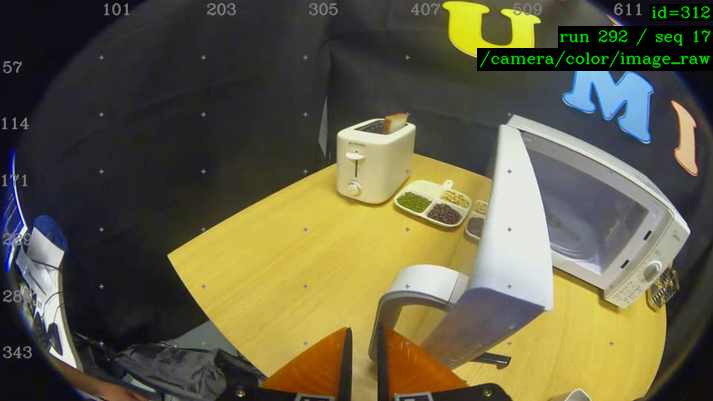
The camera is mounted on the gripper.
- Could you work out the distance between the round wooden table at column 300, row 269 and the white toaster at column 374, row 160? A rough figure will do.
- About 27 cm
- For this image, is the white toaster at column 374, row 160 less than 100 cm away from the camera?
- Yep
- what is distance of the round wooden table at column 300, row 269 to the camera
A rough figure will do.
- About 38 cm
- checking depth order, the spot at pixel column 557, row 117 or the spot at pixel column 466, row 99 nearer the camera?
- The spot at pixel column 557, row 117
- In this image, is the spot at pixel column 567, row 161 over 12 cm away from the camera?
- Yep
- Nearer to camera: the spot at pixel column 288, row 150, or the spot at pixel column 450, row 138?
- The spot at pixel column 450, row 138
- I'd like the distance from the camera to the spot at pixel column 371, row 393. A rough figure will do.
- About 19 cm
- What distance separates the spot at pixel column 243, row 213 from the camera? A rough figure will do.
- About 52 cm
